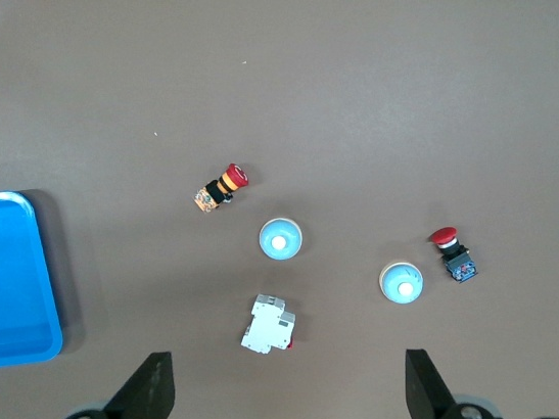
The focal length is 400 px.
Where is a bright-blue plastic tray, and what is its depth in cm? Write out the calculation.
Location: (22, 327)
Edge pixels: (24, 197), (24, 363)
Span in pixels = 363 - 197 = 166 px
True span ≈ 25.7 cm
Distance from the camera = focal length * true span / span in pixels = 400 * 25.7 / 166 = 61.9 cm
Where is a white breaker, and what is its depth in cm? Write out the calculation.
Location: (273, 324)
Edge pixels: (262, 352), (279, 300)
Span in pixels = sqrt((279 - 262)^2 + (352 - 300)^2) = 55 px
True span ≈ 8.2 cm
Distance from the camera = focal length * true span / span in pixels = 400 * 8.2 / 55 = 59.6 cm
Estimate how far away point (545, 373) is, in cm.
63.0
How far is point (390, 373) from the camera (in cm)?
63.3
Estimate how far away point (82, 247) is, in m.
0.606
